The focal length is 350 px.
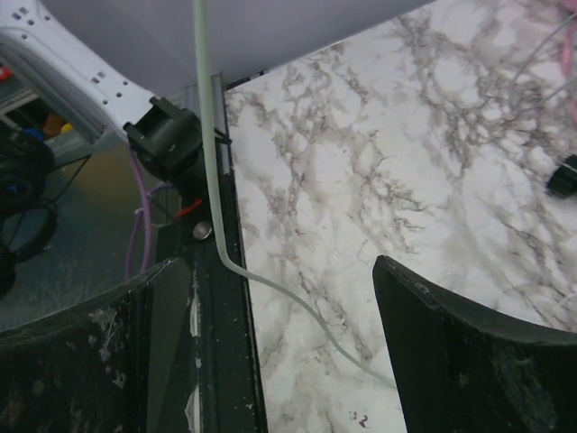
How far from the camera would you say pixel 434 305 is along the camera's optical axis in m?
0.09

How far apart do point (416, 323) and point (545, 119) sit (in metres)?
0.45

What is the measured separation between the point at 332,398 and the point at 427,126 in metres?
0.36

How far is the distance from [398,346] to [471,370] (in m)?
0.05

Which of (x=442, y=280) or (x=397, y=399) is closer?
(x=397, y=399)

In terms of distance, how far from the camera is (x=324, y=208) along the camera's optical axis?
0.46m

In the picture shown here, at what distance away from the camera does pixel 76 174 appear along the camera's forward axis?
0.69 metres

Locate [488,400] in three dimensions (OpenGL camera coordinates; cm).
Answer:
(3.5, -3.2, -6.2)

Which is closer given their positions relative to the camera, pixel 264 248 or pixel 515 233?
pixel 515 233

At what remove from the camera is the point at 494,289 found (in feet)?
1.12

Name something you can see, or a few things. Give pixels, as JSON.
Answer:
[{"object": "cable", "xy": [209, 144]}]

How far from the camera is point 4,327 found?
0.53m

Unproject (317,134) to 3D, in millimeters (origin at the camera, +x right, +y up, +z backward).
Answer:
(40, 127, -534)

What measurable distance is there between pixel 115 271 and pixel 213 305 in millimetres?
185

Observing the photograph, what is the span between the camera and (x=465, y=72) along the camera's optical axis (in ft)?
1.65

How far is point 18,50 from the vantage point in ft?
1.37

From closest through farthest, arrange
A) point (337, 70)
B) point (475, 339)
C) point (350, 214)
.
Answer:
1. point (475, 339)
2. point (350, 214)
3. point (337, 70)

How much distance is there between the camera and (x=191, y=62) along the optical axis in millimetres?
690
